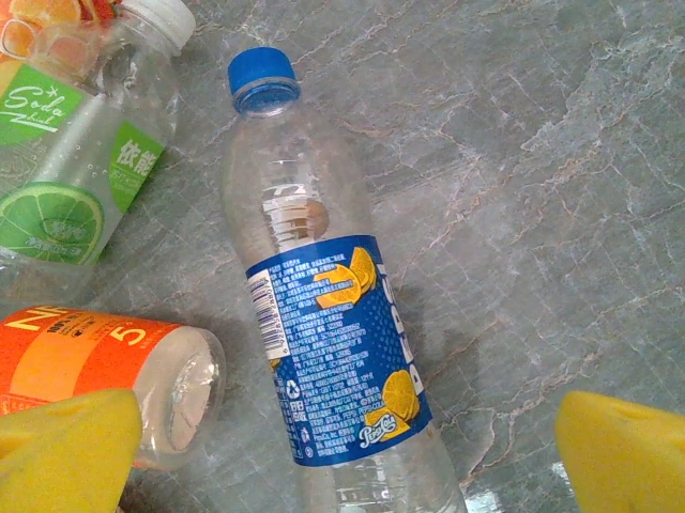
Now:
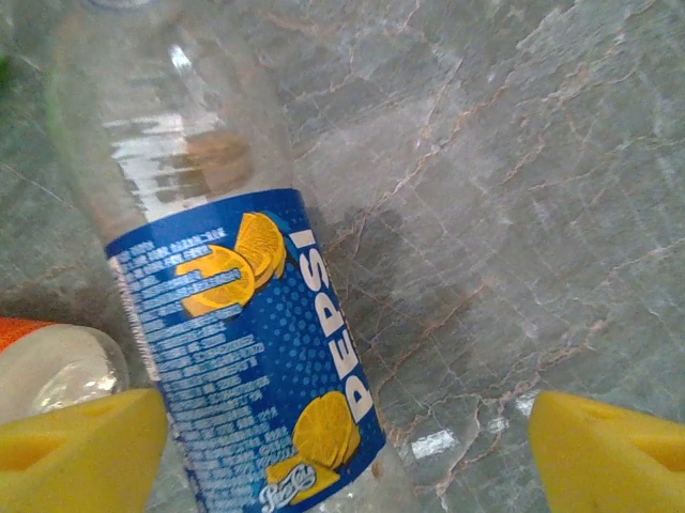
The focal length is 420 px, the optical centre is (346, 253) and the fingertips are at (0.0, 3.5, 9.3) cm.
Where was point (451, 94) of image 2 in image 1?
[472, 179]
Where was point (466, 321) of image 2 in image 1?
[483, 348]
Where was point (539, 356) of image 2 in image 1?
[543, 380]
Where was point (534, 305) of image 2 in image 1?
[537, 338]
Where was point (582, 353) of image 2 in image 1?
[578, 379]
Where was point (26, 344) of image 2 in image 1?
[174, 336]
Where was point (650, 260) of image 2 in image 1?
[630, 307]
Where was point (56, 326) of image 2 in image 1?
[186, 327]
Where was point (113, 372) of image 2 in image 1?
[217, 366]
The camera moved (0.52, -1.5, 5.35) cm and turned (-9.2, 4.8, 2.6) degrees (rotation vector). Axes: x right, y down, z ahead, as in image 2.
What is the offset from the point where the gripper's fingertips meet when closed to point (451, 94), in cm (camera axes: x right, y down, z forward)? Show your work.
Same point in image 1: (472, 179)
Lens distortion: small
Without the rotation = (472, 179) rotated by (9.2, -4.8, -2.6) degrees = (434, 104)
Parallax in x = 434 − 451 = -17 px
Pixels from centre = 434 − 346 = 88 px
Depth = (focal length × move right − pixels from centre × move ahead) ÷ parallax = (420 × 0.52 − 88 × 5.35) ÷ (-17) = (218.4 − 470.8) ÷ (-17) = -252.4 ÷ (-17) = 14.8 cm
Right of the camera = (x − centre x) × depth ÷ focal length = (451 − 346) × 14.8 ÷ 420 = 3.7 cm
Down from the camera = (y − centre y) × depth ÷ focal length = (94 − 253) × 14.8 ÷ 420 = -5.6 cm
Offset = (right, down, depth) − fingertips = (3.7, -5.6, 14.8) − (0.0, 3.5, 9.3) = (3.7, -9.1, 5.5) cm
Between the fingers? no
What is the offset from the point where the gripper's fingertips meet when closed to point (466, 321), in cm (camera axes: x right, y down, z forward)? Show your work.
Same point in image 1: (483, 348)
Lens distortion: small
Without the rotation = (483, 348) rotated by (9.2, -4.8, -2.6) degrees = (445, 272)
Parallax in y = 272 − 321 = -49 px
Pixels from centre = 272 − 253 = 19 px
Depth = (focal length × move down − pixels from centre × move ahead) ÷ parallax = (420 × (-1.5) − 19 × 5.35) ÷ (-49) = (-630 − 101.65) ÷ (-49) = -731.65 ÷ (-49) = 14.9 cm
Right of the camera = (x − centre x) × depth ÷ focal length = (466 − 346) × 14.9 ÷ 420 = 4.3 cm
Down from the camera = (y − centre y) × depth ÷ focal length = (321 − 253) × 14.9 ÷ 420 = 2.4 cm
Offset = (right, down, depth) − fingertips = (4.3, 2.4, 14.9) − (0.0, 3.5, 9.3) = (4.3, -1.1, 5.6) cm
Between the fingers? no
